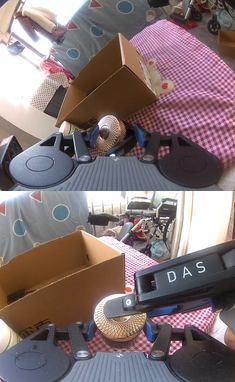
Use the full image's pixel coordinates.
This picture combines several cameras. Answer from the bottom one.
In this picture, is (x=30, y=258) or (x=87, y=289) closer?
(x=87, y=289)

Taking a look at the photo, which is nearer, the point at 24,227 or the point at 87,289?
the point at 87,289

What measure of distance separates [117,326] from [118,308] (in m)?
0.02

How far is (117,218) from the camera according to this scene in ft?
3.58

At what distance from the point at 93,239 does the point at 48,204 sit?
128.4 centimetres

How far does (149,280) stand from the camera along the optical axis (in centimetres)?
6.6

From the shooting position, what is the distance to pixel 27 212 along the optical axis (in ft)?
3.00

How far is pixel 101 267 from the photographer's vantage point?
0.18m

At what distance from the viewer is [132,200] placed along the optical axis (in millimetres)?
1227

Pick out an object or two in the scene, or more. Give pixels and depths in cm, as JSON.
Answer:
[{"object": "open cardboard box", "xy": [61, 294], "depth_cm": 16.2}, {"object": "round gold tin", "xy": [120, 324], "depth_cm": 11.3}]

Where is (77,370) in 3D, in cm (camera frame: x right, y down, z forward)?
(-1.9, 3.9, 4.8)

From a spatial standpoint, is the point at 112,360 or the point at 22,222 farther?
the point at 22,222

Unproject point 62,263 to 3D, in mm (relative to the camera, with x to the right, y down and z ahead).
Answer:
(-158, -66, 337)

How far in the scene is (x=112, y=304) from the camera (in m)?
0.11

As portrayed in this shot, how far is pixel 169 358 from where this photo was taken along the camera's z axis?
0.191ft

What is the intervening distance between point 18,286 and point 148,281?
370 mm

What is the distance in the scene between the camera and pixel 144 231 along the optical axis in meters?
1.01

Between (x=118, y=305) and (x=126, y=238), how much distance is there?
94.6cm
